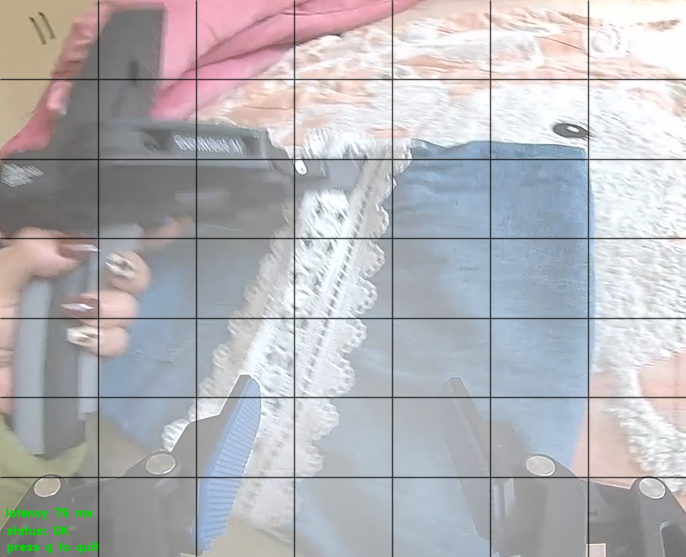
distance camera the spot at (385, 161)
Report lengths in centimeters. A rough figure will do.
21 cm

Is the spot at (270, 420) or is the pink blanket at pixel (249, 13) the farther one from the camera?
The pink blanket at pixel (249, 13)

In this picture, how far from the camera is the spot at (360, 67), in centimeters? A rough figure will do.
48 cm

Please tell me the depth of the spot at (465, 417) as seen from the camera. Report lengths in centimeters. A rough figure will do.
10 cm

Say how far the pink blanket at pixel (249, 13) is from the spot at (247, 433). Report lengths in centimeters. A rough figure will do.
69 cm

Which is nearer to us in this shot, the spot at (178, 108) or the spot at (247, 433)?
The spot at (247, 433)

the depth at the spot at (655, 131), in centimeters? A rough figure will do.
22 cm

